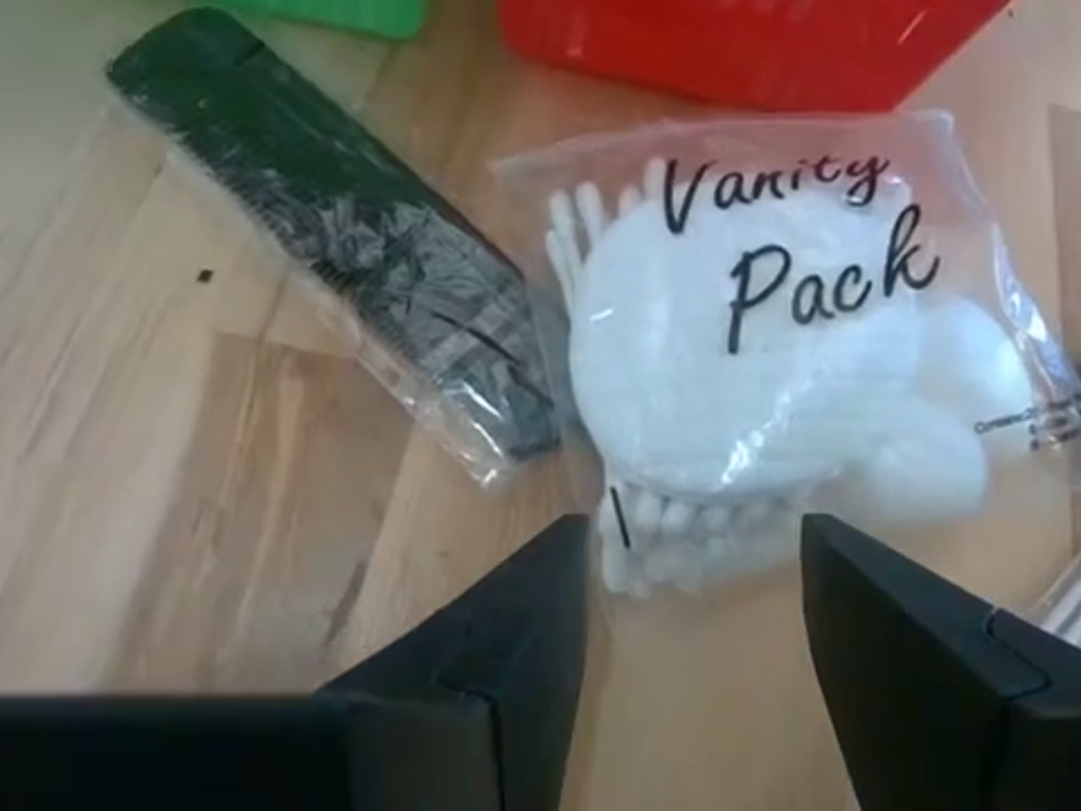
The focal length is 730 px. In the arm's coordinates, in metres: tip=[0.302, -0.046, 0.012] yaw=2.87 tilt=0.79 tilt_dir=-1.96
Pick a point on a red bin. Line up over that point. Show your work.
Red bin: pixel (773, 55)
Spot straight below the gripper: (698, 551)
Error right in the image: about 0.017 m
Error up in the image: about 0.102 m
Image right, in the arm's axes = (cos(yaw), sin(yaw)) = (cos(2.87), sin(2.87)) = (-0.963, 0.268)
Image up, in the arm's axes = (-sin(yaw), cos(yaw)) = (-0.268, -0.963)
Move = error right * image right + error up * image up = 0.017 * (-0.963, 0.268) + 0.102 * (-0.268, -0.963) = (-0.044, -0.094) m
Target = tip + move = (0.302, -0.046) + (-0.044, -0.094) = (0.258, -0.140) m
Distance to move = sqrt((-0.044)^2 + (-0.094)^2) = 0.104 m
Lined up before the move (within 0.02 m)? 0.104 >= 0.02, so no
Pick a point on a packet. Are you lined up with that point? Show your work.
Packet: pixel (818, 361)
Spot straight below the gripper: (698, 551)
Error right in the image: about 0.017 m
Error up in the image: about 0.028 m
Image right, in the arm's axes = (cos(yaw), sin(yaw)) = (cos(2.87), sin(2.87)) = (-0.963, 0.268)
Image up, in the arm's axes = (-sin(yaw), cos(yaw)) = (-0.268, -0.963)
Move = error right * image right + error up * image up = 0.017 * (-0.963, 0.268) + 0.028 * (-0.268, -0.963) = (-0.024, -0.022) m
Target = tip + move = (0.302, -0.046) + (-0.024, -0.022) = (0.278, -0.068) m
Distance to move = sqrt((-0.024)^2 + (-0.022)^2) = 0.033 m
Lined up (within 0.02 m)? 0.033 >= 0.02, so no
